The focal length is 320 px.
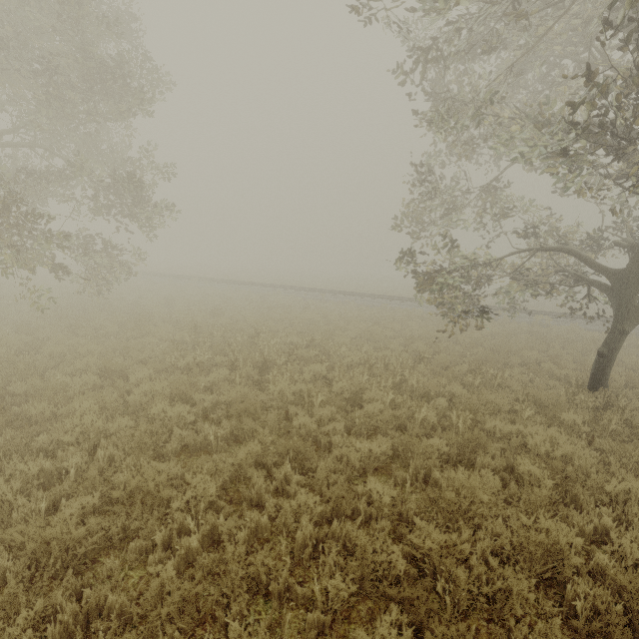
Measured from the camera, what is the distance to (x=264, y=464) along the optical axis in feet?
17.8

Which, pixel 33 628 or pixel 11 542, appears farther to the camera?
pixel 11 542

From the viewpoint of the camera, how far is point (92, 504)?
410cm

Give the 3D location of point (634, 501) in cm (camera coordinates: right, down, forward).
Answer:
(477, 276, 484)

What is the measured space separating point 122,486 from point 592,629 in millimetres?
5245

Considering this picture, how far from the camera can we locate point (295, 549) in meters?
3.88

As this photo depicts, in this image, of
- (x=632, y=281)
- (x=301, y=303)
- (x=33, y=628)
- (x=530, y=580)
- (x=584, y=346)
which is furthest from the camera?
(x=301, y=303)

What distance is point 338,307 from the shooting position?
21.1m

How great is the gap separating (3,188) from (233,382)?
8318mm

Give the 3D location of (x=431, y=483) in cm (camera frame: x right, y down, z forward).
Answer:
(186, 272, 529)

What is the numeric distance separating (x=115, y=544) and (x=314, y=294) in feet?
74.1

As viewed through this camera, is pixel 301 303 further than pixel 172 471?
Yes

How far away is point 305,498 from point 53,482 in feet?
12.7

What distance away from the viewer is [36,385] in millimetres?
7074

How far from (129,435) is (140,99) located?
1146 cm

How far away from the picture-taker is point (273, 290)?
2694cm

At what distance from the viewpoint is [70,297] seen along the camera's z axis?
58.0 feet

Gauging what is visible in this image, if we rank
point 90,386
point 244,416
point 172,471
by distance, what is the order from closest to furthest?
point 172,471, point 244,416, point 90,386

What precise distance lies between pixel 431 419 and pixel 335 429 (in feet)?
6.70

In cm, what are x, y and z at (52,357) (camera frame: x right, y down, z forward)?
(-765, 110, 916)

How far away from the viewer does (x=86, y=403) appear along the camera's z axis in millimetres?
6117

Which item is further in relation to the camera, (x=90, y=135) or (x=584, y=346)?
(x=584, y=346)

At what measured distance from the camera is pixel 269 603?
3424 millimetres
